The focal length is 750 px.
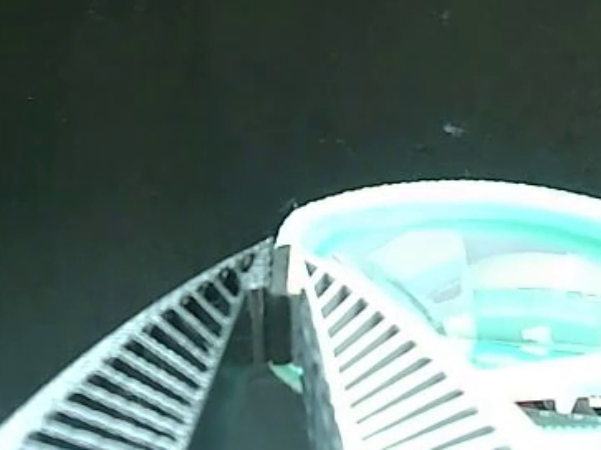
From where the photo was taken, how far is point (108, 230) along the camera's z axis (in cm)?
34.3

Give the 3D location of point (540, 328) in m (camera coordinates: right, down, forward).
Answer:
(0.055, 0.024, 0.171)

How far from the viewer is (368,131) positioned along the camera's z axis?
315 millimetres

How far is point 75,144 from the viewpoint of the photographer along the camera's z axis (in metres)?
0.350

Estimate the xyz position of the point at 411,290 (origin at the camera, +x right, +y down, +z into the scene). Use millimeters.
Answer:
(27, 16, 180)

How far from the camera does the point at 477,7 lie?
1.000 ft

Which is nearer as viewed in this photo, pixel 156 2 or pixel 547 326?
pixel 547 326

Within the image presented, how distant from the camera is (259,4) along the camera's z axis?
1.083ft

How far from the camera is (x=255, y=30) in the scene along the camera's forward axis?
1.083 ft

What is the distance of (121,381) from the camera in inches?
3.99

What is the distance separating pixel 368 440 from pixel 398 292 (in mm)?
90

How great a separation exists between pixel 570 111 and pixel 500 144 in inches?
1.20

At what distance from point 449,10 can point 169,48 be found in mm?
128

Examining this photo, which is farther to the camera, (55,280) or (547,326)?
(55,280)

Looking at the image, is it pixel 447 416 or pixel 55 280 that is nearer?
pixel 447 416

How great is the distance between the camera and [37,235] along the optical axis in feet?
1.153

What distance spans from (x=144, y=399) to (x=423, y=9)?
25.0cm

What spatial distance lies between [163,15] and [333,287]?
0.817 ft

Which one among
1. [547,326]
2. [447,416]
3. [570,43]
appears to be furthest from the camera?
[570,43]

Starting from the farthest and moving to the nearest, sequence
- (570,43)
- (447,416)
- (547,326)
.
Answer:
(570,43) → (547,326) → (447,416)

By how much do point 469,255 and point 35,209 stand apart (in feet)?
0.788

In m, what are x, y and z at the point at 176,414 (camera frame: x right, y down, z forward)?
(-0.016, 0.024, 0.099)

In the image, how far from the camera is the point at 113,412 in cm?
9.9
